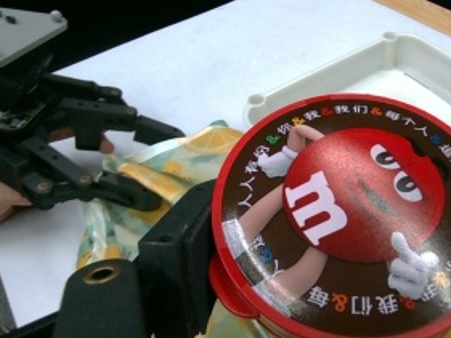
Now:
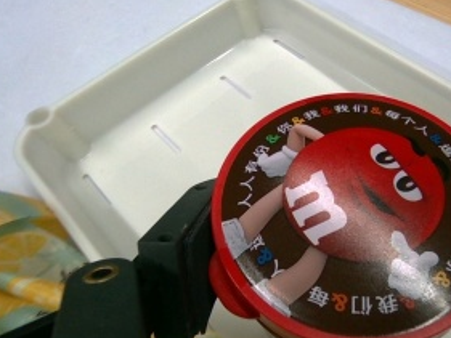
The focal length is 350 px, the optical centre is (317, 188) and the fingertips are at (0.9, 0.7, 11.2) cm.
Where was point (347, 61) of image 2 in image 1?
out of view
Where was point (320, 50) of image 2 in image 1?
[441, 83]
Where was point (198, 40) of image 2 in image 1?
[354, 66]
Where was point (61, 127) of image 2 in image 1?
[266, 109]
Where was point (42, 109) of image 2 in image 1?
[258, 95]
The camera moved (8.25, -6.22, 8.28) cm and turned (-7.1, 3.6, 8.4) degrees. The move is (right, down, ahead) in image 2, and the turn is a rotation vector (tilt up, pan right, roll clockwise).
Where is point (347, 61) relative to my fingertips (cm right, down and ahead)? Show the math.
Same point in image 1: out of view, so can't triangulate
Estimated depth ≈ 24.9 cm
Right of the camera = (x - centre x) · depth / focal length = (347 - 317) · 24.9 / 350 = 2.1 cm
Down from the camera = (y - centre y) · depth / focal length = (61 - 188) · 24.9 / 350 = -9.0 cm
From the fingertips = (right, down, depth) - fingertips = (2.1, -9.0, 24.9) - (0.9, 0.7, 11.2) = (1.2, -9.7, 13.7) cm
If I closed now, would that point be between the fingertips? no
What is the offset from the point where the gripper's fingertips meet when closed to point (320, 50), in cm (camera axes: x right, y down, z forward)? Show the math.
Same point in image 1: (441, 83)
Lens distortion: small
With the camera's turn undone = (441, 83) rotated by (7.1, -3.6, -8.4) degrees = (402, 20)
Disparity in x = 402 - 320 = 82 px
Pixels from centre = 402 - 317 = 85 px
Depth = (focal length · move right - pixels from centre · move ahead) / disparity = (350 · 8.25 - 85 · 8.28) / 82 = (2887.5 - 703.8) / 82 = 2183.7 / 82 = 26.6 cm
Right of the camera = (x - centre x) · depth / focal length = (320 - 317) · 26.6 / 350 = 0.2 cm
Down from the camera = (y - centre y) · depth / focal length = (50 - 188) · 26.6 / 350 = -10.5 cm
From the fingertips = (right, down, depth) - fingertips = (0.2, -10.5, 26.6) - (0.9, 0.7, 11.2) = (-0.7, -11.2, 15.4) cm
If I closed now, would that point be between the fingertips? no
